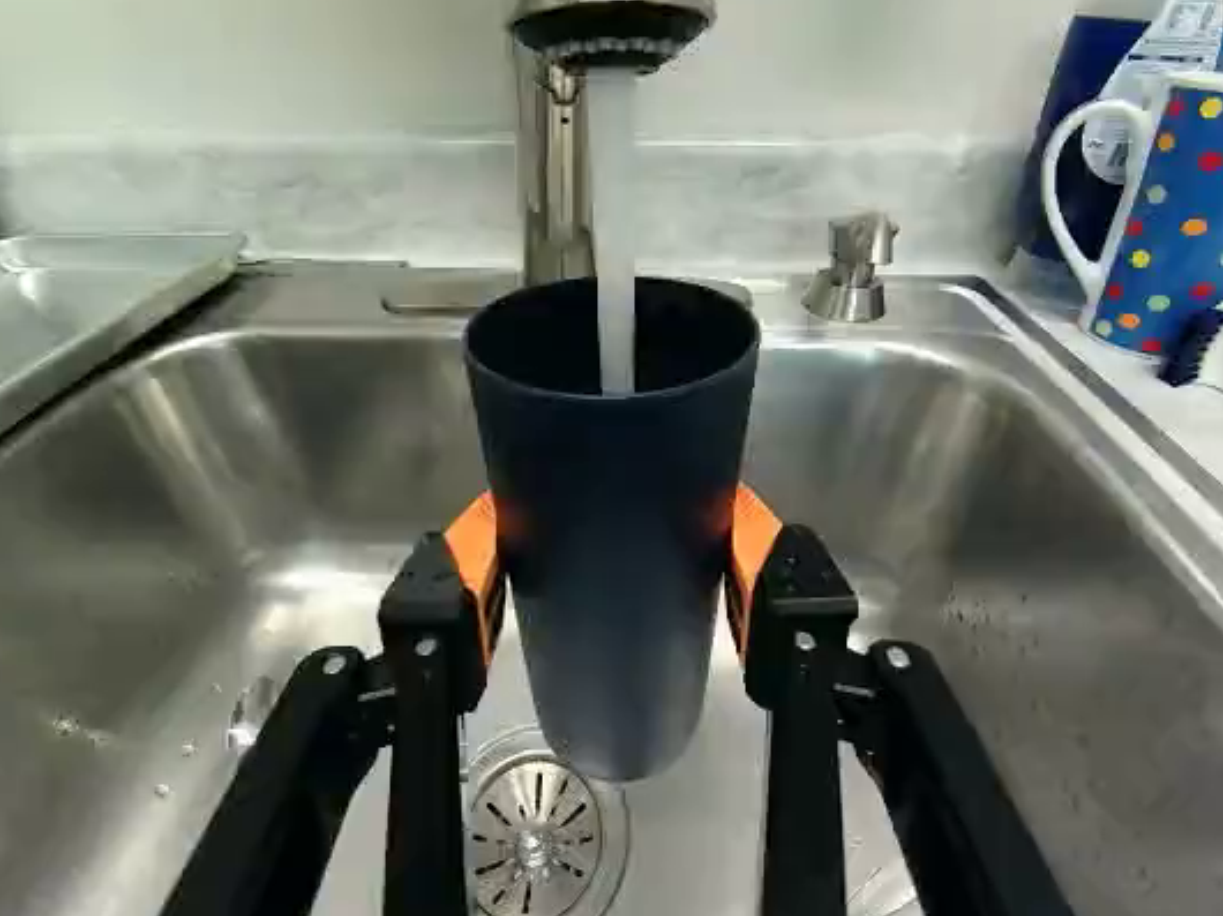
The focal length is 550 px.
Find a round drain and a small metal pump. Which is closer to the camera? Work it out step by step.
Round drain: at (534, 845), depth ≈ 30.1 cm
Small metal pump: at (850, 271), depth ≈ 35.6 cm
Depths: 30.1 < 35.6
Answer: round drain
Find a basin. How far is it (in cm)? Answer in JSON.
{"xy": [58, 598], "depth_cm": 29.4}
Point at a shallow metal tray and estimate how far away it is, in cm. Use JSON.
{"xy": [44, 305], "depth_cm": 40.9}
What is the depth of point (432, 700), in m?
0.112
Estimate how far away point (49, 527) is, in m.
0.290
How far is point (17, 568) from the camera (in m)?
0.274
